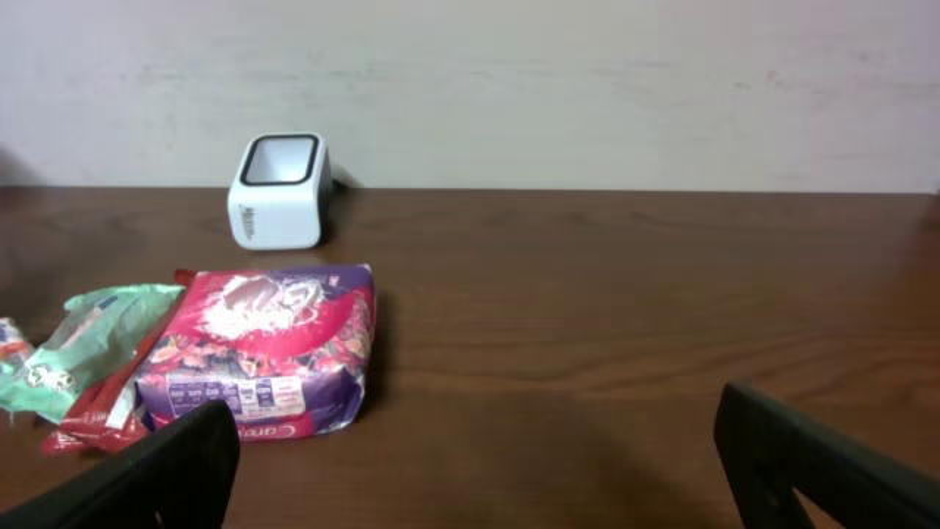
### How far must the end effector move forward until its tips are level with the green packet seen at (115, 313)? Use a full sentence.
The green packet seen at (115, 313) lies ahead of the gripper tips, along the gripper axis, by 21.3 centimeters.

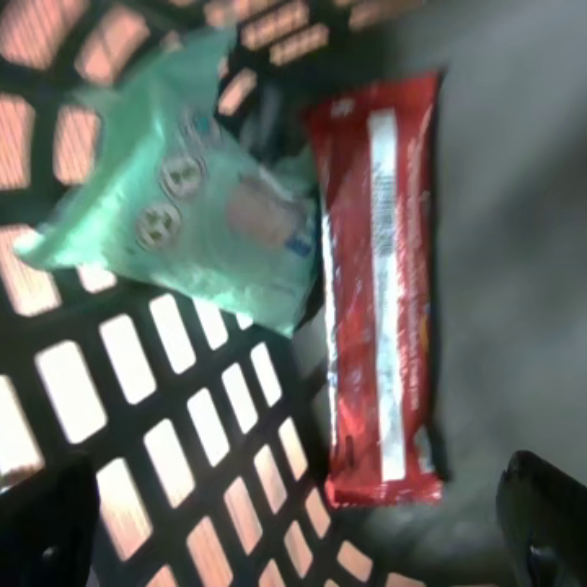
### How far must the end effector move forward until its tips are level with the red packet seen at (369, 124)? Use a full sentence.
The red packet seen at (369, 124) lies ahead of the gripper tips, along the gripper axis, by 13.9 centimeters.

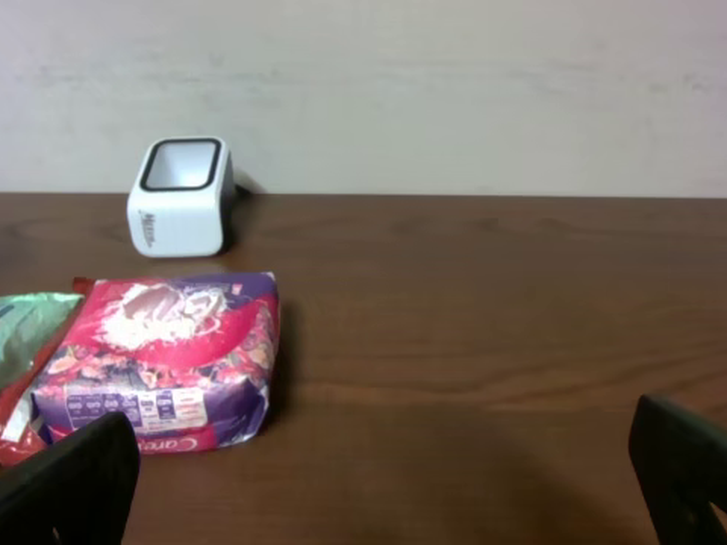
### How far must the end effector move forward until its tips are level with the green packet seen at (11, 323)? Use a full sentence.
The green packet seen at (11, 323) lies ahead of the gripper tips, along the gripper axis, by 21.3 centimeters.

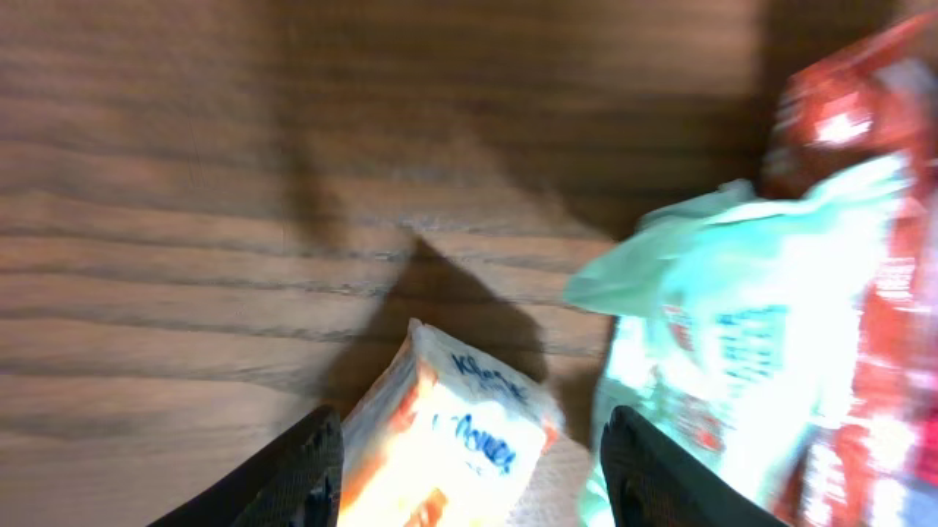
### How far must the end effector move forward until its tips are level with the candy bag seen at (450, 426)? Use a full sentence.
The candy bag seen at (450, 426) lies ahead of the gripper tips, along the gripper axis, by 1.1 centimeters.

